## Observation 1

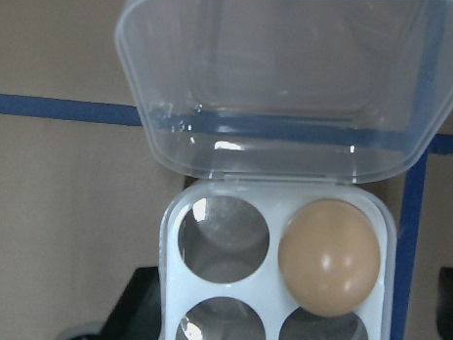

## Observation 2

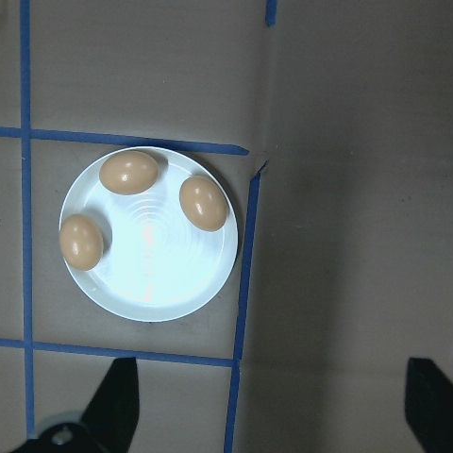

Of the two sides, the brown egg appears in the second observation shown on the left.
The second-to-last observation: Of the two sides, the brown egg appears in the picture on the right.
